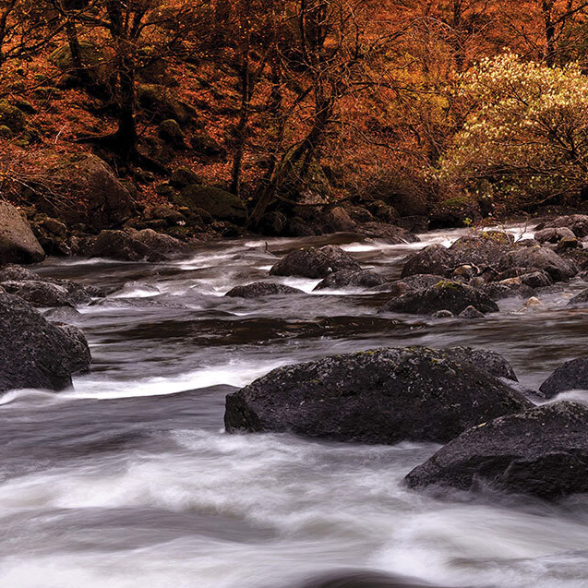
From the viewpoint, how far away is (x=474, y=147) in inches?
726

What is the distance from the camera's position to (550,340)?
11874 millimetres

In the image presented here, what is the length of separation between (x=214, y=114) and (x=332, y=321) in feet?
60.2

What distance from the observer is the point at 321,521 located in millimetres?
5488

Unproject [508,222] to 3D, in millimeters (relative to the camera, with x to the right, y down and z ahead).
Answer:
(5110, -1725, 27814)

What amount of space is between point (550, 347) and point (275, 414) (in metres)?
5.13

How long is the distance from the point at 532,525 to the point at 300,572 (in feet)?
3.61

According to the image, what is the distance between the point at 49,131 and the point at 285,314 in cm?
1440

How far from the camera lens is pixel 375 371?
6.83 metres

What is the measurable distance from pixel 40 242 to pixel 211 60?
9339 mm

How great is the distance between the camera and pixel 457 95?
77.9 ft

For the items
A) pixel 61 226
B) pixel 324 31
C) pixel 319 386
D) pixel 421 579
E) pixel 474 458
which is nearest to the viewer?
pixel 421 579

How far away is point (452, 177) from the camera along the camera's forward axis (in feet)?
62.8

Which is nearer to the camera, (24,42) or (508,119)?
(508,119)

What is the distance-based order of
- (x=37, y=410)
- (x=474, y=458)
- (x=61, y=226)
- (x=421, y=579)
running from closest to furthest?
(x=421, y=579)
(x=474, y=458)
(x=37, y=410)
(x=61, y=226)

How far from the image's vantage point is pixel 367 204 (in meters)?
29.2

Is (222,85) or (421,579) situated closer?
(421,579)

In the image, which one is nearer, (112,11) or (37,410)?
(37,410)

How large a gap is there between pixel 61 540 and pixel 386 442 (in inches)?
88.0

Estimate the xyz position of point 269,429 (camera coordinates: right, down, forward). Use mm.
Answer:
(-154, 830, 7008)

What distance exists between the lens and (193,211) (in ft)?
84.8

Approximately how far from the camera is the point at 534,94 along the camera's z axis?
18127 millimetres

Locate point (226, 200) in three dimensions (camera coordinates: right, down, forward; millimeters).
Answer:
(-1565, -2159, 26455)
